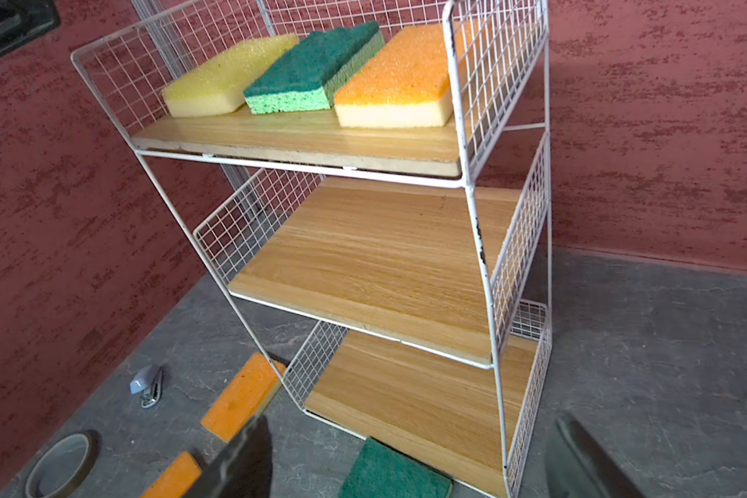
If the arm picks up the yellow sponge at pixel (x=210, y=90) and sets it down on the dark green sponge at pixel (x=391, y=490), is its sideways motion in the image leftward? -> no
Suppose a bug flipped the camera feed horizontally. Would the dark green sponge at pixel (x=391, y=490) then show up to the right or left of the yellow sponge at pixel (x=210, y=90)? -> left
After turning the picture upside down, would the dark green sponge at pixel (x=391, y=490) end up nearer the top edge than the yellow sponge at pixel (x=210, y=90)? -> yes
